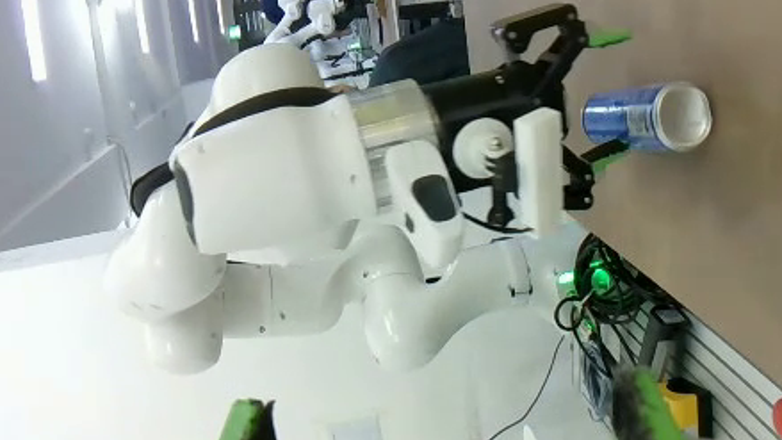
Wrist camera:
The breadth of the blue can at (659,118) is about 5 cm.
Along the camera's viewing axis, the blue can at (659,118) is 45 cm out.
